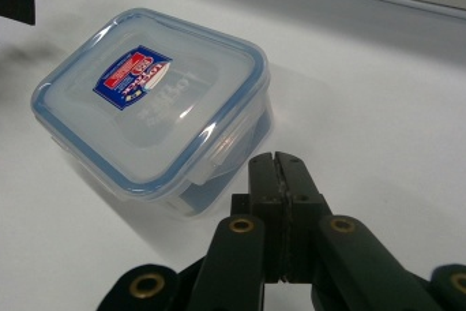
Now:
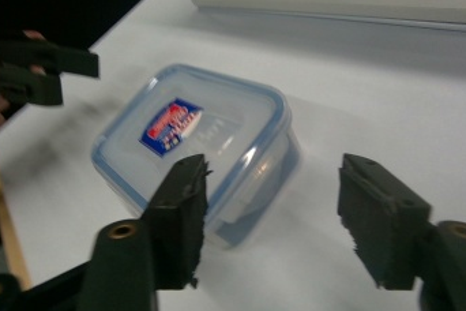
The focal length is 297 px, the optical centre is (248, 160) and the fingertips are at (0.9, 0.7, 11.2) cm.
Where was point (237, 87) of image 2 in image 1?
[213, 40]
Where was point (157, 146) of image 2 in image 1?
[115, 97]
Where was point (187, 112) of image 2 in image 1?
[152, 62]
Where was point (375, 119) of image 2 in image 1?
[349, 91]
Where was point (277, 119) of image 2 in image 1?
[255, 77]
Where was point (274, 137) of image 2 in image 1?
[252, 95]
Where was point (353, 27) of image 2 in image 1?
out of view
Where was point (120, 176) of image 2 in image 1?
[68, 128]
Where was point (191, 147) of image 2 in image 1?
[156, 101]
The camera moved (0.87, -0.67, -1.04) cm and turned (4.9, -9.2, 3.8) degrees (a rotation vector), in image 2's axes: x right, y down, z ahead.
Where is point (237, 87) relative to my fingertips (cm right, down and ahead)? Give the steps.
Same point in image 1: (213, 40)
Lens distortion: small
Without the rotation = (213, 40) rotated by (-4.9, 9.2, -3.8) degrees = (254, 70)
Disparity in x = 254 − 237 = 17 px
Pixels from centre = 254 − 248 = 6 px
Depth = (focal length × move right − pixels from centre × move ahead) / disparity = (297 × 0.87 − 6 × (-1.04)) / 17 = (258.39 − (-6.24)) / 17 = 264.63 / 17 = 15.6 cm
Right of the camera = (x − centre x) × depth / focal length = (237 − 248) × 15.6 / 297 = -0.6 cm
Down from the camera = (y − centre y) × depth / focal length = (87 − 160) × 15.6 / 297 = -3.8 cm
Offset = (right, down, depth) − fingertips = (-0.6, -3.8, 15.6) − (0.9, 0.7, 11.2) = (-1.5, -4.5, 4.4) cm
Would the fingertips close on that exact spot? no
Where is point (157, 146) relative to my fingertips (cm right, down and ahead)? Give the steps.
Same point in image 1: (115, 97)
Lens distortion: small
Without the rotation = (115, 97) rotated by (-4.9, 9.2, -3.8) degrees = (167, 133)
Disparity in y = 133 − 146 = -13 px
Pixels from centre = 133 − 160 = -27 px
Depth = (focal length × move down − pixels from centre × move ahead) / disparity = (297 × (-0.67) − (-27) × (-1.04)) / (-13) = (-198.99 − 28.08) / (-13) = -227.07 / (-13) = 17.5 cm
Right of the camera = (x − centre x) × depth / focal length = (157 − 248) × 17.5 / 297 = -5.4 cm
Down from the camera = (y − centre y) × depth / focal length = (146 − 160) × 17.5 / 297 = -0.8 cm
Offset = (right, down, depth) − fingertips = (-5.4, -0.8, 17.5) − (0.9, 0.7, 11.2) = (-6.3, -1.5, 6.3) cm
Would the fingertips close on that exact spot? no
